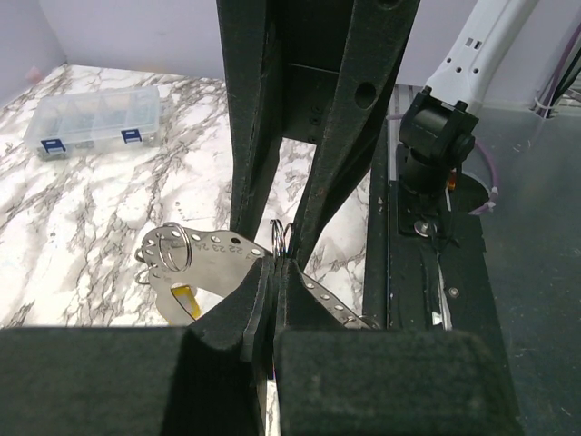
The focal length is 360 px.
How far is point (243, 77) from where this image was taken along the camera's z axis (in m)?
0.14

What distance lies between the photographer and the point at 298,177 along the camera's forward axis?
558mm

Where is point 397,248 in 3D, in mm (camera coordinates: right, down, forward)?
(137, 34, 471)

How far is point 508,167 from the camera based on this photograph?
0.58m

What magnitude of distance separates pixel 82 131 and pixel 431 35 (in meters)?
0.64

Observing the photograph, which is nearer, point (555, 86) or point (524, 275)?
point (524, 275)

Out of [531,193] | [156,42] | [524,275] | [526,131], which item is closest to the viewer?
[524,275]

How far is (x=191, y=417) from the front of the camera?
39 millimetres

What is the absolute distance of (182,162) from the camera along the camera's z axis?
57.9cm

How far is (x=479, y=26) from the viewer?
388 mm

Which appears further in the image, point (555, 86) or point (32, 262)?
point (555, 86)

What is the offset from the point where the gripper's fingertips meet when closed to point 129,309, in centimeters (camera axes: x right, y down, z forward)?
(-18.1, 8.0, 25.5)

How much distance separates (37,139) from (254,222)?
0.54 metres

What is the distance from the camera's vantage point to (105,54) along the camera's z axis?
803 mm

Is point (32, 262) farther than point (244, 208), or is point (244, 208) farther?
point (32, 262)

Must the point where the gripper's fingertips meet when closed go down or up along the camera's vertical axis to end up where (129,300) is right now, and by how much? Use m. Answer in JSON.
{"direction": "down", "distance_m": 0.072}

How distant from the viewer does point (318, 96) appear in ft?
0.56

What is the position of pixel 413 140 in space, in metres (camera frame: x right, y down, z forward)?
(0.153, -0.105, 0.452)

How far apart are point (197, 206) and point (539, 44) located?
0.66m

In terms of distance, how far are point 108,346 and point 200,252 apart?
12.3cm

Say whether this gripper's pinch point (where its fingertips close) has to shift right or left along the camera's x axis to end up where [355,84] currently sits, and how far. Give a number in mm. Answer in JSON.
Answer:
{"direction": "right", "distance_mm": 29}

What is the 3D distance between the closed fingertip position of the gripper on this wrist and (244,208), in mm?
29

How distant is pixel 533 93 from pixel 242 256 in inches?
30.63

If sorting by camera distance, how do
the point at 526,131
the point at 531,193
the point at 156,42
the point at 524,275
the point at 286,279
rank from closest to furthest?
the point at 286,279 < the point at 524,275 < the point at 531,193 < the point at 526,131 < the point at 156,42

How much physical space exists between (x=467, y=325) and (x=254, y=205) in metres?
0.34

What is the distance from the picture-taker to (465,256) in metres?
0.46

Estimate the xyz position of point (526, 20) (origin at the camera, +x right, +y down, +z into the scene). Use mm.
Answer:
(252, -219, 381)
